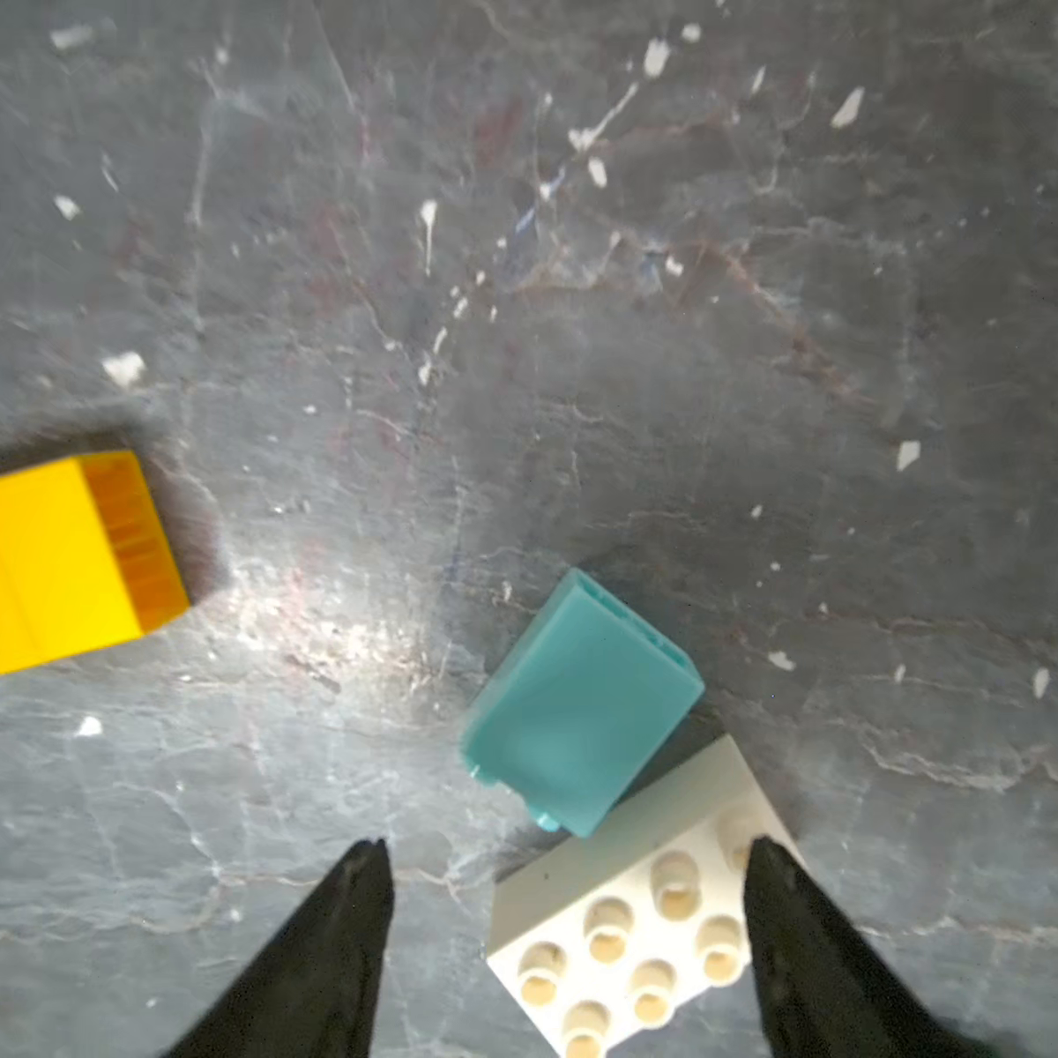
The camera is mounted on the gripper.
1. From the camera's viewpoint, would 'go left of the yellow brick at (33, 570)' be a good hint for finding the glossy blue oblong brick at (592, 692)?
no
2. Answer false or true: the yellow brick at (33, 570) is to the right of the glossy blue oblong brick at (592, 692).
false
